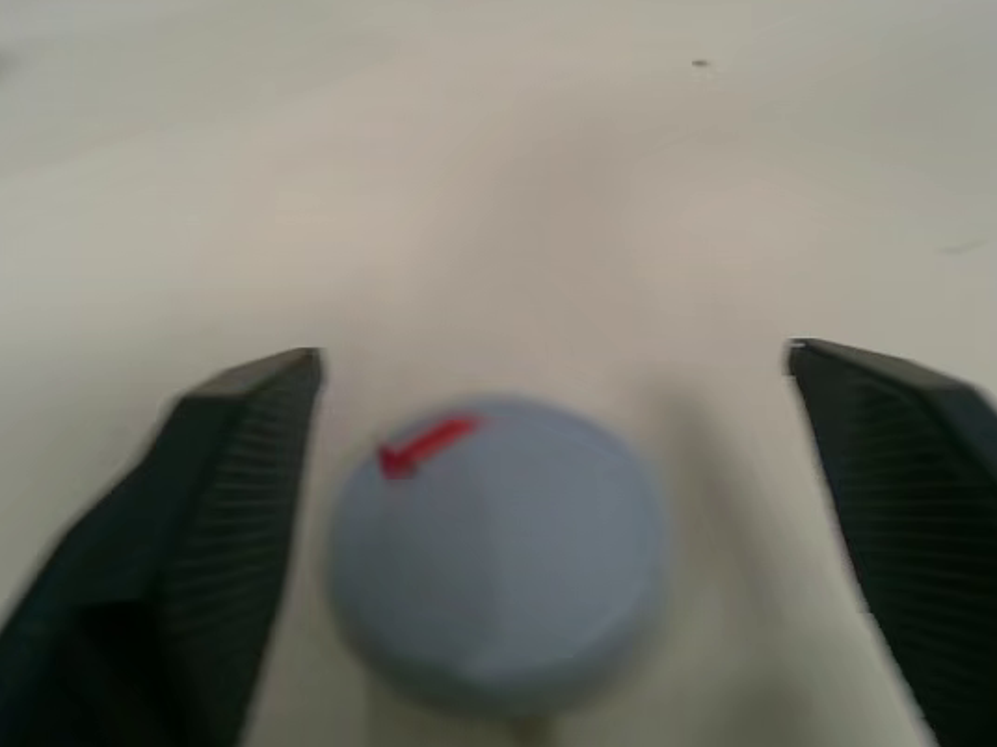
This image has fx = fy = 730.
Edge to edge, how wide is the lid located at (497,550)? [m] ~0.044 meters
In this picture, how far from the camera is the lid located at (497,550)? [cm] ~9.0 centimeters
